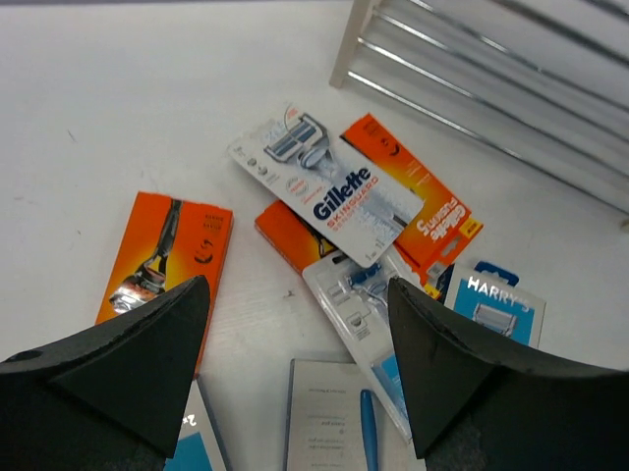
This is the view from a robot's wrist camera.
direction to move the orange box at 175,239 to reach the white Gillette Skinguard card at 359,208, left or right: right
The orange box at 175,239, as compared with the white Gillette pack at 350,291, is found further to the left in the image.
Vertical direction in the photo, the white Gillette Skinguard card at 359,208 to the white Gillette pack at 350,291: down.
